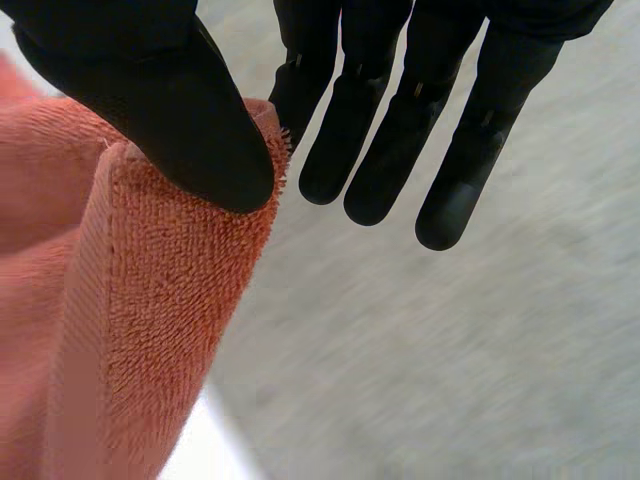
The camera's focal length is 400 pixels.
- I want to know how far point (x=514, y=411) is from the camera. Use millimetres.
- Point (x=514, y=411) sits about 513mm away.
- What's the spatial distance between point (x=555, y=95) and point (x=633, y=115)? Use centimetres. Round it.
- The distance is about 11cm.
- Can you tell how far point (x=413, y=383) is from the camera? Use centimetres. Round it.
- Somewhere near 55cm.
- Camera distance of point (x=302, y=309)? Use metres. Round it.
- Close to 0.62m.
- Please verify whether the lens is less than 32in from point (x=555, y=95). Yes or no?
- Yes
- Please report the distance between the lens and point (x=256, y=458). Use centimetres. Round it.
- It's roughly 59cm from the lens.
